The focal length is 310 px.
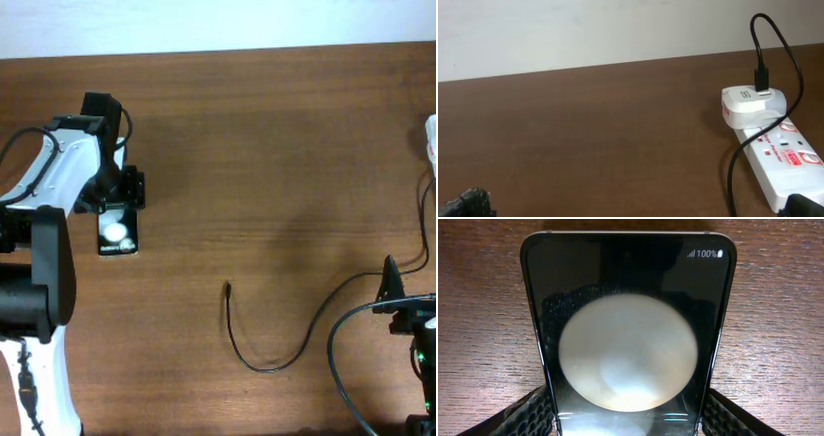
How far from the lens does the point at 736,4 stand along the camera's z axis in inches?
22.13

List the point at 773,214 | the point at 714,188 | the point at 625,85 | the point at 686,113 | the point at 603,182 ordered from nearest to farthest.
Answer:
the point at 773,214, the point at 714,188, the point at 603,182, the point at 686,113, the point at 625,85

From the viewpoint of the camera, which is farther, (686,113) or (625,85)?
(625,85)

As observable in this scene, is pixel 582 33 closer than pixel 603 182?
No

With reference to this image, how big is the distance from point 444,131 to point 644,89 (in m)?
0.319

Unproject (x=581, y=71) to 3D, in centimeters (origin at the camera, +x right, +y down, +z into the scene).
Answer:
(-9.9, -7.4, 61.1)

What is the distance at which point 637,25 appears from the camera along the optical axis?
583 mm

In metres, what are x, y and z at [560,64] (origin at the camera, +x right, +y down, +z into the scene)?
(-0.143, -0.090, 0.624)

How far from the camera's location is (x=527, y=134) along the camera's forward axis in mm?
442

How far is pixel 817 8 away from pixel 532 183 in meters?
0.588

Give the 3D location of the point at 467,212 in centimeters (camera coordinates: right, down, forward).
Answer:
(-4.4, 2.8, 8.4)

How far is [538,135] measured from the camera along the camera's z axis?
43.6 centimetres

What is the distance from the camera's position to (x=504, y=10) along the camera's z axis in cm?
56.7

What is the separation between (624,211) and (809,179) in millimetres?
178

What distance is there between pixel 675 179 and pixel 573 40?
37.2 centimetres

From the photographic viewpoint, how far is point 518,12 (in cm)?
56.9

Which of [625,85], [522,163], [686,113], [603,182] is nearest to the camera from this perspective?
[603,182]

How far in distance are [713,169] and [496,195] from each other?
0.798 feet

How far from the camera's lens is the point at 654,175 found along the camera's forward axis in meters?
0.344

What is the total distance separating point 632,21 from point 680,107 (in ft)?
0.715

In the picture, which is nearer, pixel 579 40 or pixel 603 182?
pixel 603 182

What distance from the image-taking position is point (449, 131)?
47.5 centimetres

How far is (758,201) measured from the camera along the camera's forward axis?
29.8cm
